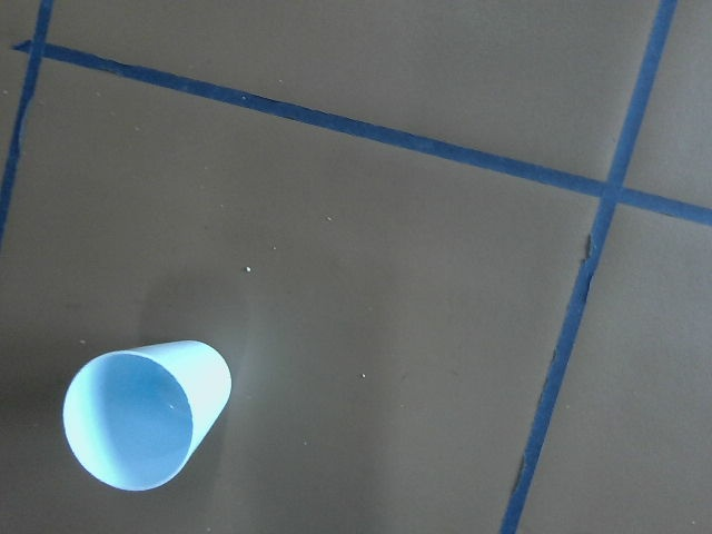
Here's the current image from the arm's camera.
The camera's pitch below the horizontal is 83 deg.
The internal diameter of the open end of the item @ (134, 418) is 3 inches.
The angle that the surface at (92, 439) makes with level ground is 80 deg.
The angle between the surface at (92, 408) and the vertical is 6 deg.
